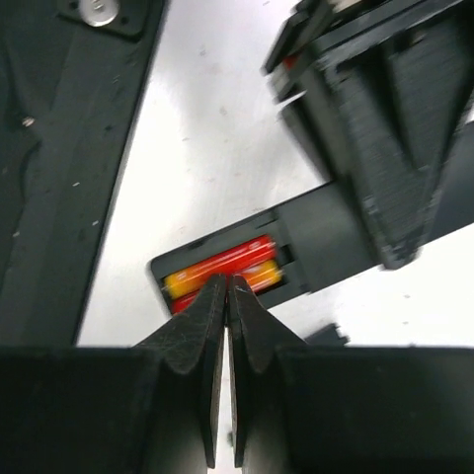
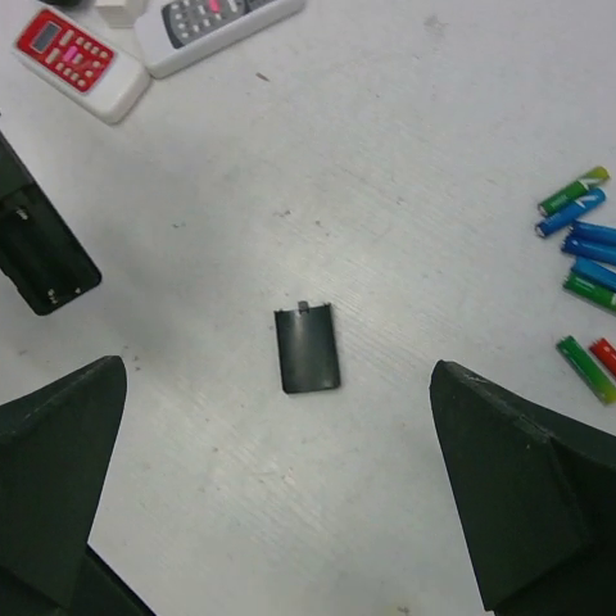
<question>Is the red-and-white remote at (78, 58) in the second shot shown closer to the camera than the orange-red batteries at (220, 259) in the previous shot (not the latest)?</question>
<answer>no</answer>
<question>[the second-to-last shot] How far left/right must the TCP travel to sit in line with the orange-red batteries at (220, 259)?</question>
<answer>left 0.2cm</answer>
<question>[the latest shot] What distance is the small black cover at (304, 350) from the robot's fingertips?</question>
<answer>about 18.3cm</answer>
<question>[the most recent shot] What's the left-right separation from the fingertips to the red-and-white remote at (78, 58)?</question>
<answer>left 16.6cm</answer>
